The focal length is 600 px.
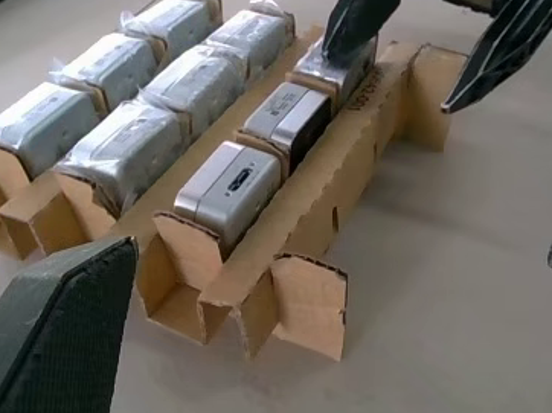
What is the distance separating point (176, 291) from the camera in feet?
0.709

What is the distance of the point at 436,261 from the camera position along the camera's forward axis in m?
0.236

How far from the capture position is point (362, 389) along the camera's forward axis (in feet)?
0.643

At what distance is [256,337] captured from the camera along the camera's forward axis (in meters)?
0.195

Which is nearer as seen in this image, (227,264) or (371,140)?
(227,264)

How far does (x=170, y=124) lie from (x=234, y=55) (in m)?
0.053

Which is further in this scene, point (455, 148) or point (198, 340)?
point (455, 148)

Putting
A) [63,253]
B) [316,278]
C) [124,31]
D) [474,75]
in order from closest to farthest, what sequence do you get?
[63,253]
[316,278]
[474,75]
[124,31]

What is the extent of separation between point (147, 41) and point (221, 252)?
0.429ft

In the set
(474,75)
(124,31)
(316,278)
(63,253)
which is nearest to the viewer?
(63,253)

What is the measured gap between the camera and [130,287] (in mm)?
99

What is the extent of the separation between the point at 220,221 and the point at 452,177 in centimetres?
12.6

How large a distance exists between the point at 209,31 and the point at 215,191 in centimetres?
13.6

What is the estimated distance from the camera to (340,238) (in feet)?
0.813

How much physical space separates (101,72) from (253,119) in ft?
0.245

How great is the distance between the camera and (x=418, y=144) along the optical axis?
0.290 m

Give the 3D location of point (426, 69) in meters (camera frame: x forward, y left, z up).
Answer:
(0.268, -0.068, 0.061)

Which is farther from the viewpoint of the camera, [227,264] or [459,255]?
[459,255]

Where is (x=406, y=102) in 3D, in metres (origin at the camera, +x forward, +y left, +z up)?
(0.281, -0.061, 0.048)

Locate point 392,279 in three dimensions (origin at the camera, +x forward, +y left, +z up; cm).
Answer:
(23.0, -4.5, -2.9)

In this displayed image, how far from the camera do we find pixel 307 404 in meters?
0.193

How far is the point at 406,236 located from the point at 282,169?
63mm

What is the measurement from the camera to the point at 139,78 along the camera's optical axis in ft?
0.891
